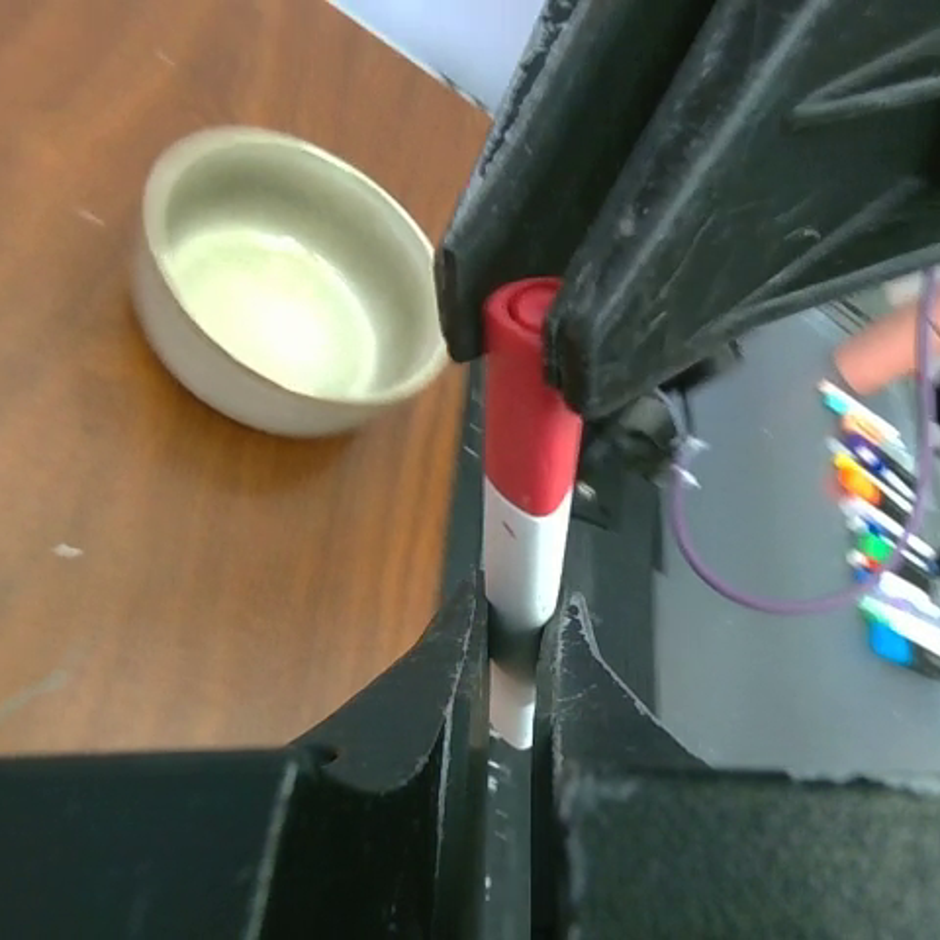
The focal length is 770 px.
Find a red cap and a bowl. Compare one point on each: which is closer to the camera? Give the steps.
Red cap: pixel (533, 431), depth ≈ 8.9 cm
Bowl: pixel (284, 288), depth ≈ 39.6 cm
Depths: 8.9 < 39.6
Closer: red cap
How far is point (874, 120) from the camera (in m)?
0.095
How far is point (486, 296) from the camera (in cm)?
8.5
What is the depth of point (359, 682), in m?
0.343
